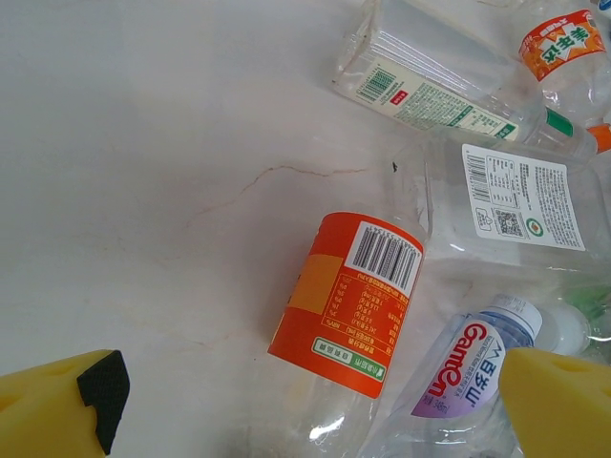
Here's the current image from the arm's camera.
- camera depth of the spot at (313, 60) (meters): 0.274
- viewer distance to the spot at (470, 197) (meters): 0.214
- Euclidean distance the spot at (10, 309) to the spot at (253, 253) (meters): 0.119
- distance the spot at (470, 197) to the spot at (537, 63) (meters): 0.187
- estimated 3D distance, the spot at (85, 157) to the spot at (413, 392) (meters): 0.216
- camera-to-spot at (85, 157) distance (meters): 0.204
- the spot at (537, 63)/the spot at (253, 253) closer to camera: spot at (253, 253)
